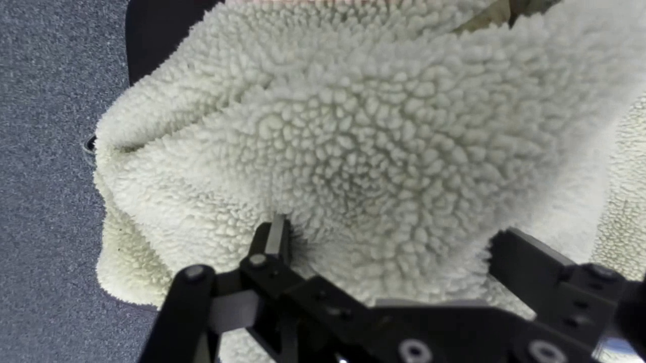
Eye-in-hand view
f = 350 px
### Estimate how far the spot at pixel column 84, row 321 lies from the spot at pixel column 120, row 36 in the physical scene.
142.0 centimetres.

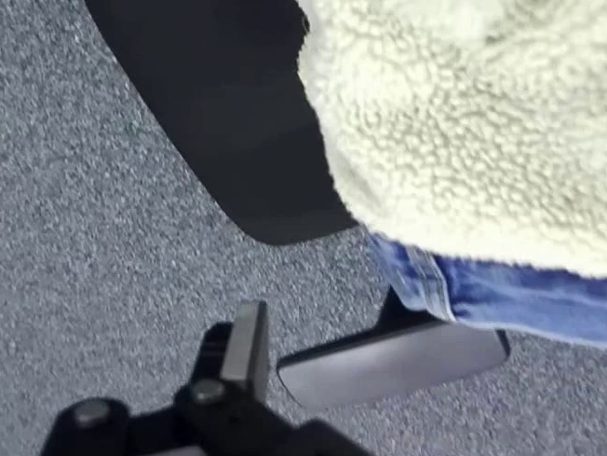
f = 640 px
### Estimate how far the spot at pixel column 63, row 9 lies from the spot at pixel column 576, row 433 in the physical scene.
154.1 centimetres.

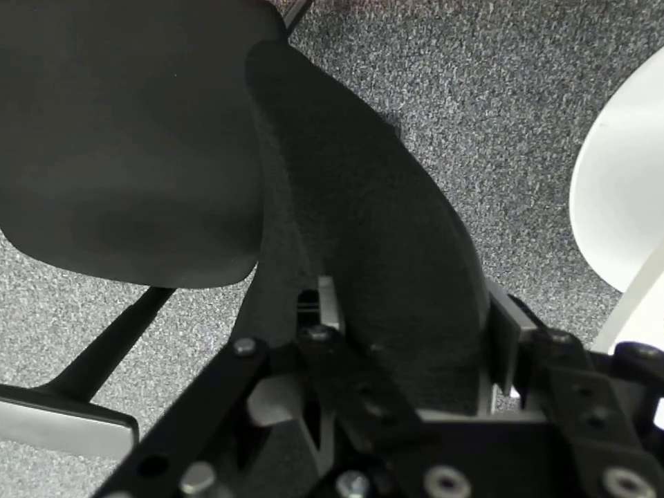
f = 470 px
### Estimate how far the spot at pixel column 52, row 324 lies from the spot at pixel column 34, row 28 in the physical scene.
113.5 centimetres.

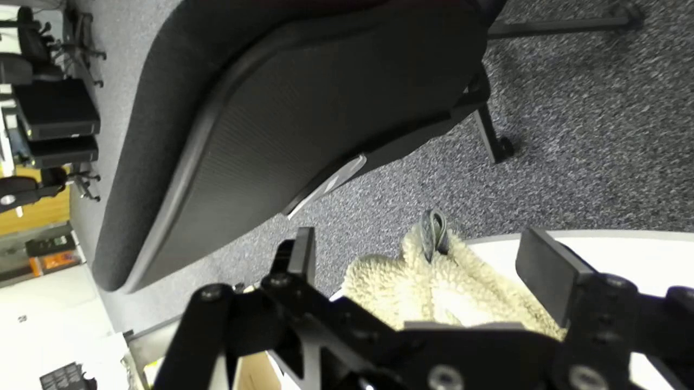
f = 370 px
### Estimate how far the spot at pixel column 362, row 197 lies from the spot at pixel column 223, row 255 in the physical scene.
139.1 centimetres.

